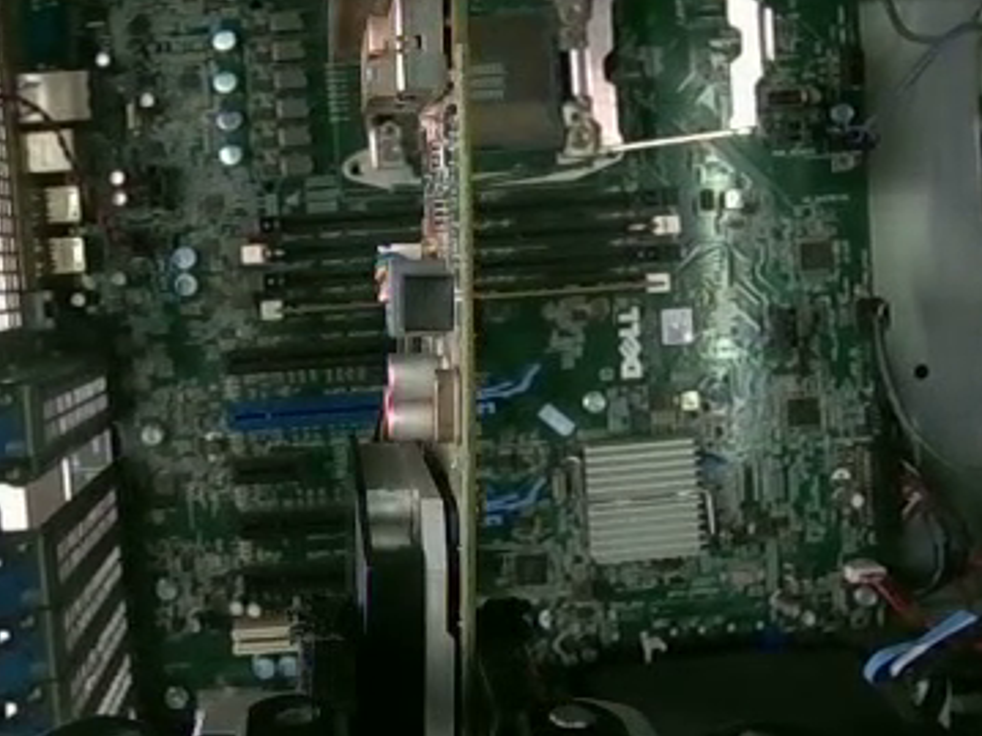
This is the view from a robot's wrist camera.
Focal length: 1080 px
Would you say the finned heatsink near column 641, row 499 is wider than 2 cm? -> yes
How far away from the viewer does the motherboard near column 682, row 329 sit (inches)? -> Close to 15.8 in.
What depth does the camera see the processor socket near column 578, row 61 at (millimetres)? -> It's roughly 389 mm from the lens.
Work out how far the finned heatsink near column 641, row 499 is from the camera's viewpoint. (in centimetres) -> Estimated at 40.0 cm.
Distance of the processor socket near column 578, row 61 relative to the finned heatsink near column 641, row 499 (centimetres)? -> It comes to 16.2 cm.
